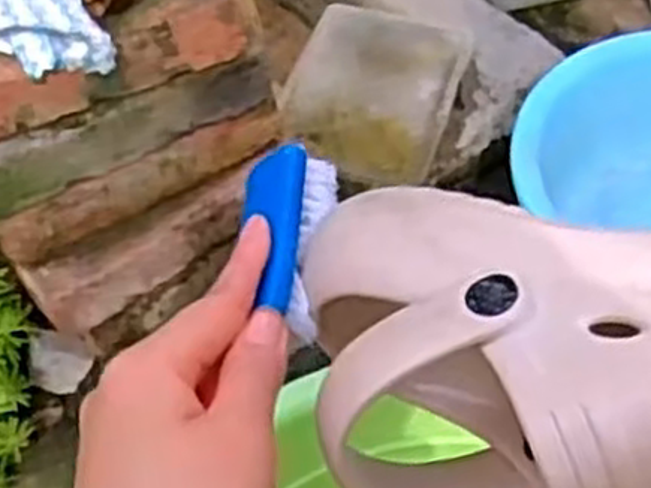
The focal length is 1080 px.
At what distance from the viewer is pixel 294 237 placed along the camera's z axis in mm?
386

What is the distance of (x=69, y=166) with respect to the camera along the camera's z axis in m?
0.78

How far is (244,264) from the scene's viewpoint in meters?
0.37

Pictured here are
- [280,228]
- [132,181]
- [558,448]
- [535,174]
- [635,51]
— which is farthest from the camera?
[635,51]

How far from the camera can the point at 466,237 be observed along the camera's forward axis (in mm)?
345

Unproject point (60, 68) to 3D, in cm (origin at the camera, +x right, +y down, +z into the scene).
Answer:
(-17.7, -11.8, 71.5)

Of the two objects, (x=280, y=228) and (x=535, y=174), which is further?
(x=535, y=174)

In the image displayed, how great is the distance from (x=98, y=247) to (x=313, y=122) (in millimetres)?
321

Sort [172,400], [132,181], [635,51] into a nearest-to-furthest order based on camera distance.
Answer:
[172,400], [132,181], [635,51]

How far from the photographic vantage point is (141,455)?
0.31 metres

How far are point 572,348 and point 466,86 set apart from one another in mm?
837

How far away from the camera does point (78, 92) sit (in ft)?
2.45

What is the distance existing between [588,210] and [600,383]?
30.06 inches

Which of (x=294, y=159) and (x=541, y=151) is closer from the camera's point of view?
(x=294, y=159)

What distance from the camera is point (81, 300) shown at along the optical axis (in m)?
0.83

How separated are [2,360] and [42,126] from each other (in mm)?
177

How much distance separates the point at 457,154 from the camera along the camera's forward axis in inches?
41.68

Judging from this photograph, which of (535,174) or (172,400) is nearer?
(172,400)

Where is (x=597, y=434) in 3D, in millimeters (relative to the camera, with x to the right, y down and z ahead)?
(71, 50, 288)

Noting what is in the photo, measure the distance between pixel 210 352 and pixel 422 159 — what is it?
28.59 inches

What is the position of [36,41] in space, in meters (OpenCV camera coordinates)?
(-0.191, -0.134, 0.707)

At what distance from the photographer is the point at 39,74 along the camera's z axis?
2.323 ft

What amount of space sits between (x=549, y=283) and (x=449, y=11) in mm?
932
